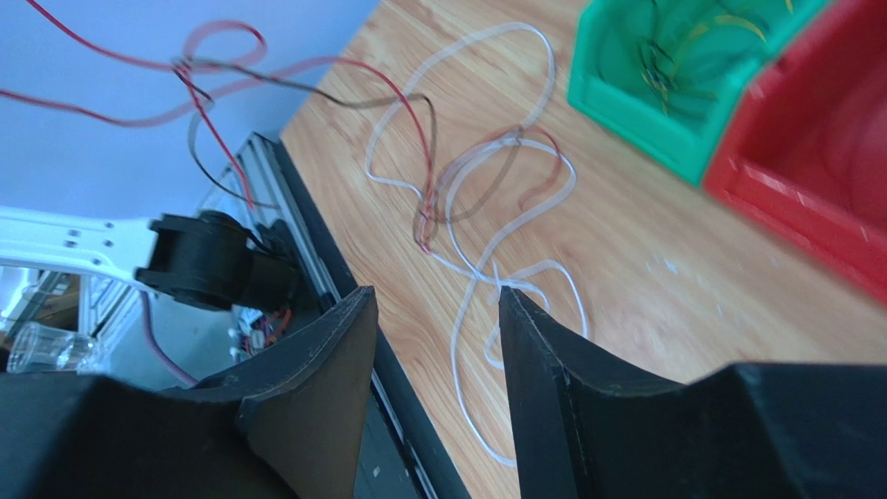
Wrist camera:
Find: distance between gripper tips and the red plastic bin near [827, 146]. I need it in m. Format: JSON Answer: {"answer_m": 0.260}
